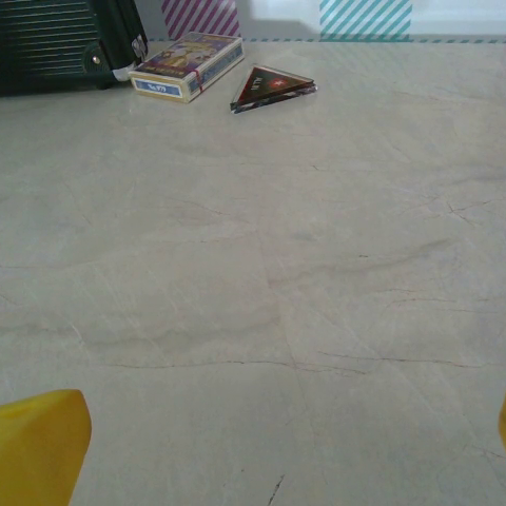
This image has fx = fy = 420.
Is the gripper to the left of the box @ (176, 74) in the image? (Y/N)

N

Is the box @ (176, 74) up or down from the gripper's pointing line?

Shift up.

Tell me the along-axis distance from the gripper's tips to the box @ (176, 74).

Looks like 29.7 centimetres.

